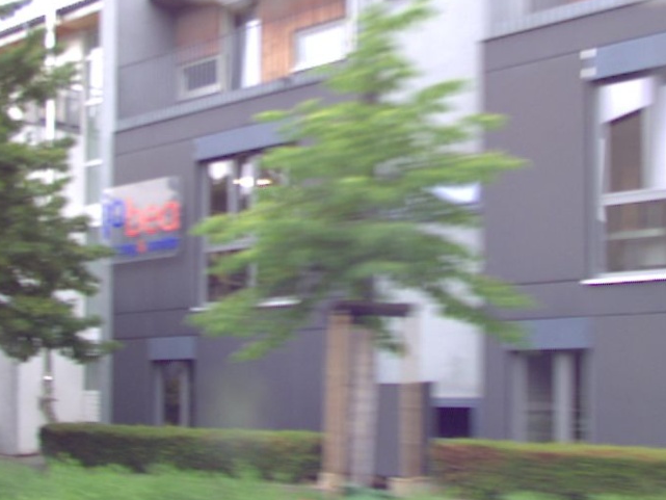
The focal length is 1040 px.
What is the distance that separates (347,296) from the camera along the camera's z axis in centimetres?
922

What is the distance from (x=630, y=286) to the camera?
43.3ft

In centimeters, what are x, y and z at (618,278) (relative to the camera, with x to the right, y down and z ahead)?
(371, 36, 1346)

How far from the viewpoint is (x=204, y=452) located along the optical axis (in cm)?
1608

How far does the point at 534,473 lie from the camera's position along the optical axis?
12.4 metres

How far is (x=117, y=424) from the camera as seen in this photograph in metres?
19.6

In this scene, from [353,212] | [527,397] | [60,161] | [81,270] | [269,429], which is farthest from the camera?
[269,429]

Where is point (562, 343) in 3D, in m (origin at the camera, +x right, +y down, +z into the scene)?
(3.07, 1.22, 13.80)

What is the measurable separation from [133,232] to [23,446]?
5.39m

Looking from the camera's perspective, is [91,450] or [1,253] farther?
[91,450]

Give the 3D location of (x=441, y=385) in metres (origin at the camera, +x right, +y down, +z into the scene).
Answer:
(1.62, 1.99, 15.46)

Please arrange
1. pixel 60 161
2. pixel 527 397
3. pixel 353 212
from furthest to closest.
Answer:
pixel 527 397 > pixel 60 161 > pixel 353 212

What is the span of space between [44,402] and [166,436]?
590cm

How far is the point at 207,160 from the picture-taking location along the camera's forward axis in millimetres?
18675

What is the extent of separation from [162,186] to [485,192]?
11770mm

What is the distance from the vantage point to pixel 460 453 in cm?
1323

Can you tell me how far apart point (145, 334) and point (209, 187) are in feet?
9.63

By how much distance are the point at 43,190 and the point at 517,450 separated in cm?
685

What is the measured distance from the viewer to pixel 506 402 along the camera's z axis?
46.3 ft

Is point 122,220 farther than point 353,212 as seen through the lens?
Yes

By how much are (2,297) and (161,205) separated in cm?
460

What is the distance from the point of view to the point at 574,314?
13.7 metres

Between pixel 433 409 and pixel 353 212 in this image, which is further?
pixel 433 409
